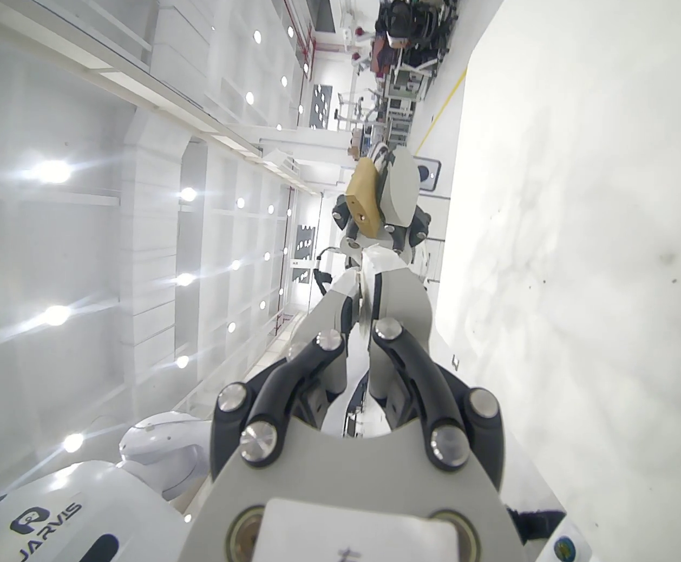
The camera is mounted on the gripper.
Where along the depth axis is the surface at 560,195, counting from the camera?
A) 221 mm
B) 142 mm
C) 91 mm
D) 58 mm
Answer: A
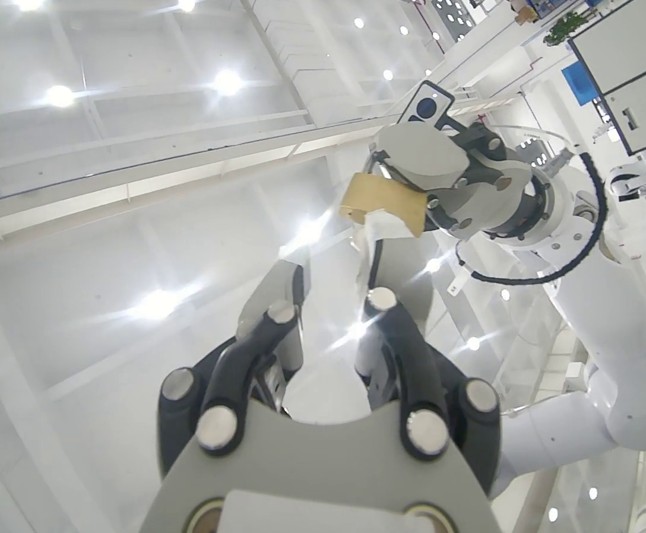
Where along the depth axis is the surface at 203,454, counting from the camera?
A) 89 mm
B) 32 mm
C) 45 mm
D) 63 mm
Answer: D
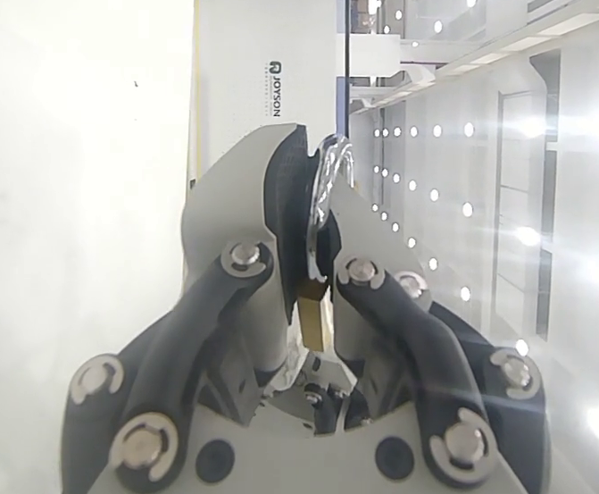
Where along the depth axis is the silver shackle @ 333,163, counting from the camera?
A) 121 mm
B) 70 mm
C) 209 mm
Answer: A
